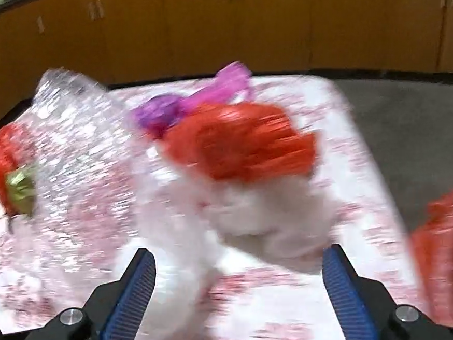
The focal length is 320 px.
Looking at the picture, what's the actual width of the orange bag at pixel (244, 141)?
Roughly 4.7cm.
